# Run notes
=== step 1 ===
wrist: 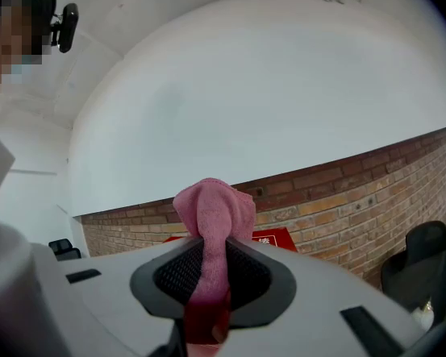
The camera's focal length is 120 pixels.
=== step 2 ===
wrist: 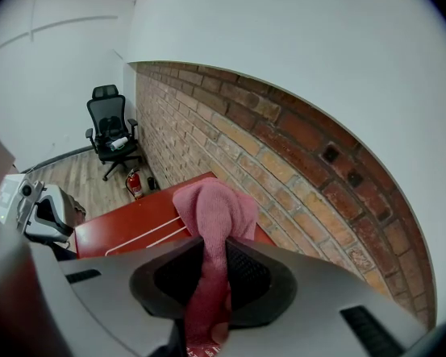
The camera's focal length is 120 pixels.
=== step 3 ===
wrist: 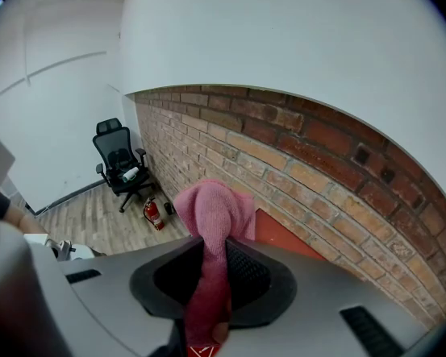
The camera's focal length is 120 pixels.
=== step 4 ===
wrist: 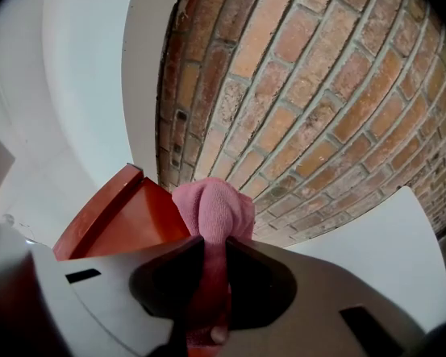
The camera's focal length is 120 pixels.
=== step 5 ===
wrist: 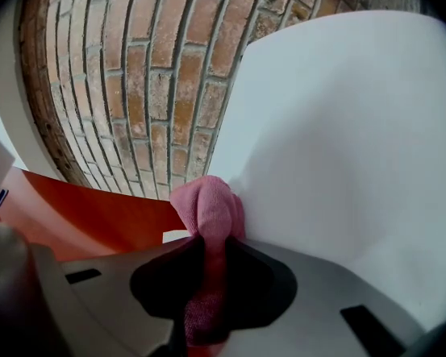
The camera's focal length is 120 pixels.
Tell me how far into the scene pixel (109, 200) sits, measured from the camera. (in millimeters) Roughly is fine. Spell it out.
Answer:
one hundred nine millimetres
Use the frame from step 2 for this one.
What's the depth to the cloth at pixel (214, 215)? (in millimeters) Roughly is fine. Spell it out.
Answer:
one hundred three millimetres
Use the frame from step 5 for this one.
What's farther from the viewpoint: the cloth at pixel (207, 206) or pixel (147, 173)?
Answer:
pixel (147, 173)
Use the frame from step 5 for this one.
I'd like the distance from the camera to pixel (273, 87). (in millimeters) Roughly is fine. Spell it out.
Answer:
one hundred three millimetres
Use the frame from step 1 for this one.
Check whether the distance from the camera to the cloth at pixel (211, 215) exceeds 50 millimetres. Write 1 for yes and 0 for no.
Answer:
1
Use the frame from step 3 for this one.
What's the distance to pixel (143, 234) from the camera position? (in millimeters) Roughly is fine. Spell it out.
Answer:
one thousand two hundred sixty-five millimetres
